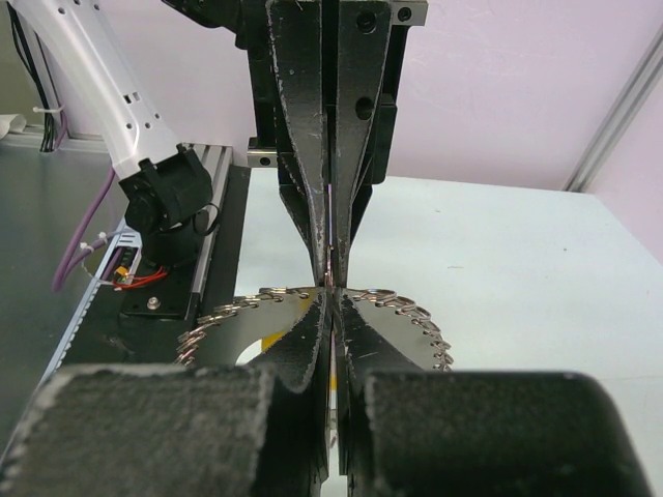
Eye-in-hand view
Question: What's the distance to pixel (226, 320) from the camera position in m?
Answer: 0.186 m

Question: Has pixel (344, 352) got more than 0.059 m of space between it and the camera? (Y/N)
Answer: Y

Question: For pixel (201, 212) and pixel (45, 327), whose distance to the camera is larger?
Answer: pixel (201, 212)

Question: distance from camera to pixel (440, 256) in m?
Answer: 0.616 m

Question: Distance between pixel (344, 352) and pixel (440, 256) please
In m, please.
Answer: 0.553 m

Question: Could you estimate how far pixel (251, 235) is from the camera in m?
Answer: 0.594 m

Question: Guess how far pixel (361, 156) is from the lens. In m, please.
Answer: 0.178 m

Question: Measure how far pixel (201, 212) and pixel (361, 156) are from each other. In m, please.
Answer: 0.399 m

